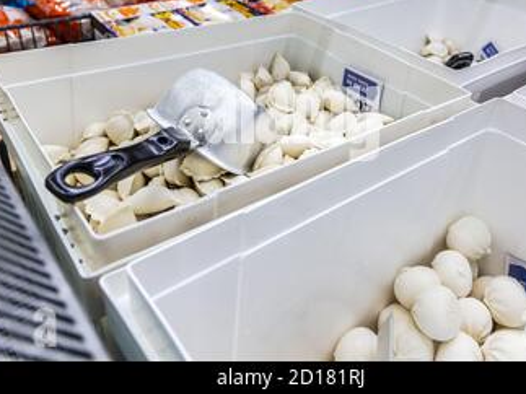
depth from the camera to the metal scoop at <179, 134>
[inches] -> 28.5 inches
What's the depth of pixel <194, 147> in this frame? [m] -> 0.735 metres
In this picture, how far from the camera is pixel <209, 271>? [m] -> 0.590 metres
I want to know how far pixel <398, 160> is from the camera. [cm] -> 69.4 centimetres
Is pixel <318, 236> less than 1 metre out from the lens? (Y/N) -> Y
